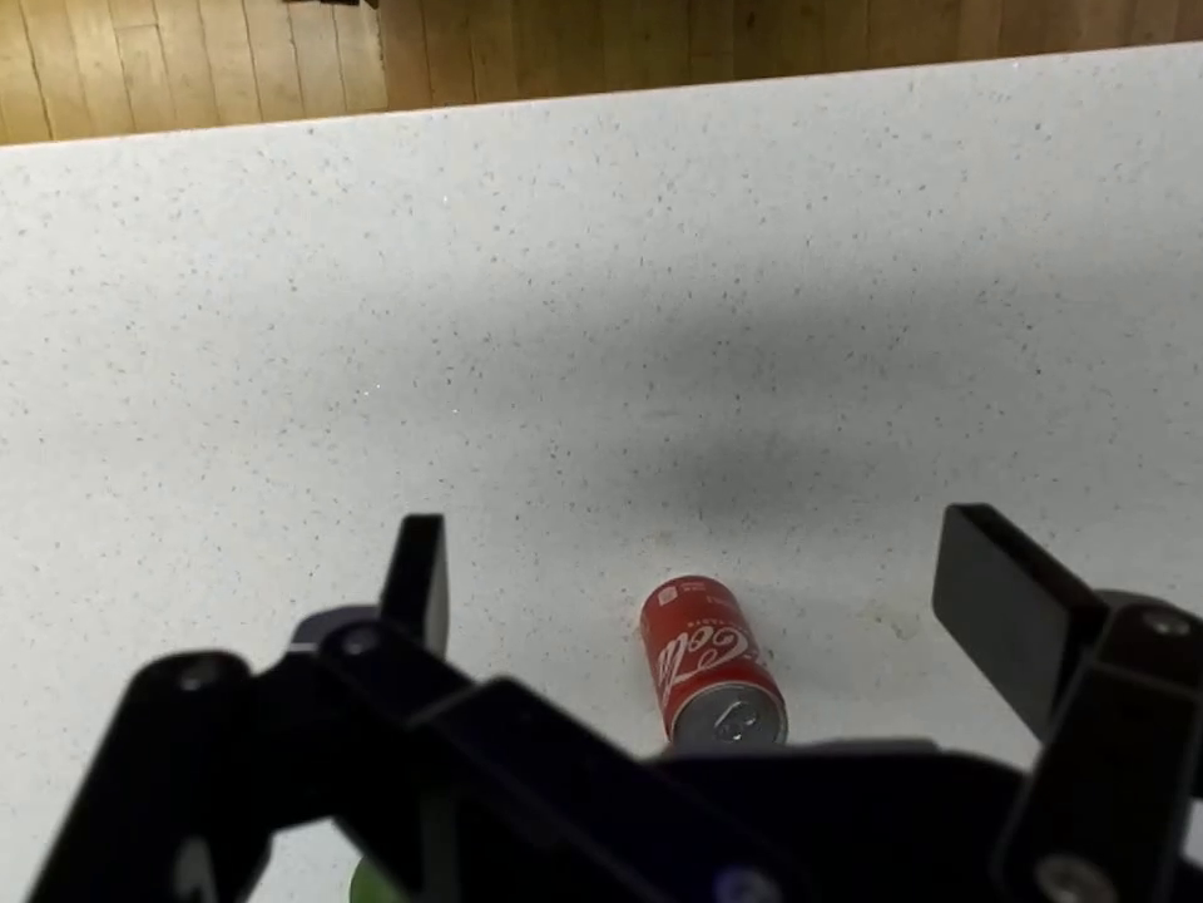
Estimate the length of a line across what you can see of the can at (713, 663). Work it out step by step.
True size ≈ 5.4 cm
Opposite edges: (653, 679), (760, 652)
Apparent size = √((760 − 653)² + (679 − 652)²) = 110 px
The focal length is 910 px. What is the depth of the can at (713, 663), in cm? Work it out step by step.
Distance from the camera = focal length × true size / apparent size = 910 × 5.4 / 110 = 44.7 cm
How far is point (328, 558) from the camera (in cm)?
50.5
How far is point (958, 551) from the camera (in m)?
0.156
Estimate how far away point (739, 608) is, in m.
0.516
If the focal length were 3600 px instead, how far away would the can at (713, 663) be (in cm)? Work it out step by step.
Distance from the camera = focal length × true size / apparent size = 3600 × 5.4 / 110 = 176.7 cm
